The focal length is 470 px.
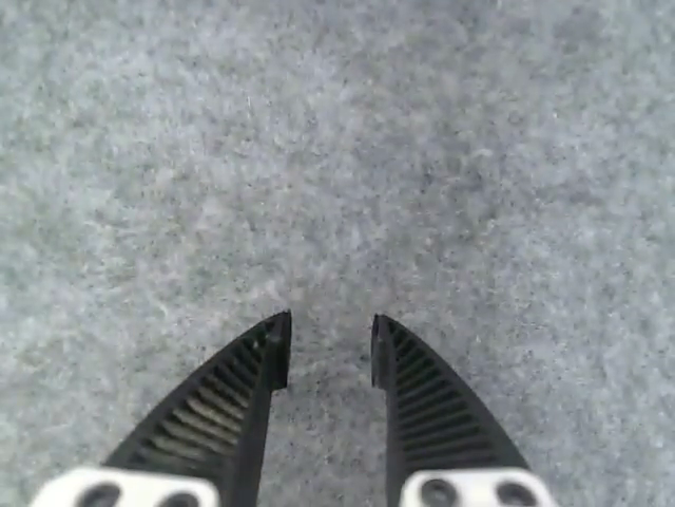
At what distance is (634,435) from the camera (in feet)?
0.473

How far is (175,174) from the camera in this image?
0.137 m

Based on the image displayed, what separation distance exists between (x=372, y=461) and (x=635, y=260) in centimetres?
10.1

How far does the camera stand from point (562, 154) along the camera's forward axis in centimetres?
14.9

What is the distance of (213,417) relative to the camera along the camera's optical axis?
9.0 centimetres

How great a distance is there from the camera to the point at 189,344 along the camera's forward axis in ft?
0.438

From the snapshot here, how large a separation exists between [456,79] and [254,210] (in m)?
0.074

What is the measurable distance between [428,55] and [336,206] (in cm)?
5.5

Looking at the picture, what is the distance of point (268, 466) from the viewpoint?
13.3 cm

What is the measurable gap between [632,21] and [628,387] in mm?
116

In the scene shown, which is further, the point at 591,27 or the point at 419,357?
the point at 591,27

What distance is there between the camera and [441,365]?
108 mm

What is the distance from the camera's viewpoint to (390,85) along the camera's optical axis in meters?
0.145

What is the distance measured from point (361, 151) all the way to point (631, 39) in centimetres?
9.6

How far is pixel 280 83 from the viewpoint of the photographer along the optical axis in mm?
142

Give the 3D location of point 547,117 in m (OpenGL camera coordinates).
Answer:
(0.063, 0.043, -0.149)

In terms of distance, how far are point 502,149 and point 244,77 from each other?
8.1cm

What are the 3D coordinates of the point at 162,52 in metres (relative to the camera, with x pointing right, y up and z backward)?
(-0.054, 0.059, -0.140)

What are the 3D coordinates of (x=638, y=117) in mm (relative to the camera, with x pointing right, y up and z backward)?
(93, 44, -152)
